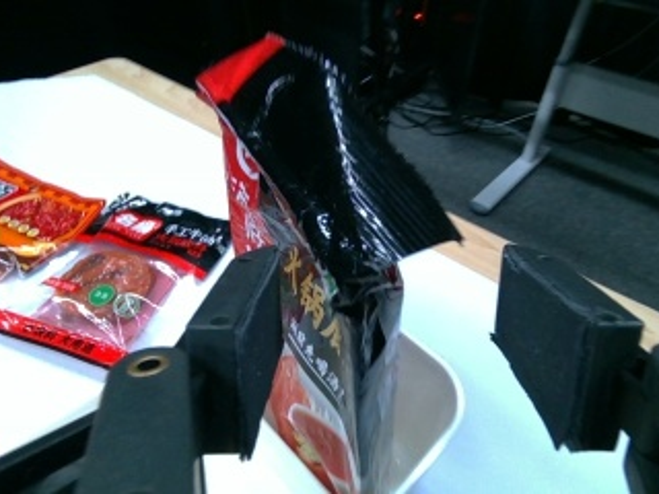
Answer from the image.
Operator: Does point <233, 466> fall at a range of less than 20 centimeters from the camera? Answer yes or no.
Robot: no
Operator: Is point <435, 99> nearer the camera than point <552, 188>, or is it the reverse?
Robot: point <552, 188>
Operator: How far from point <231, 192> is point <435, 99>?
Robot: 197.5 centimeters
